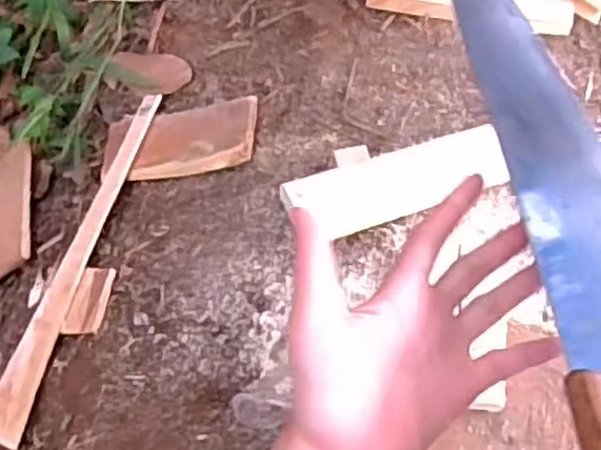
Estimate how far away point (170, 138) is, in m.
0.845
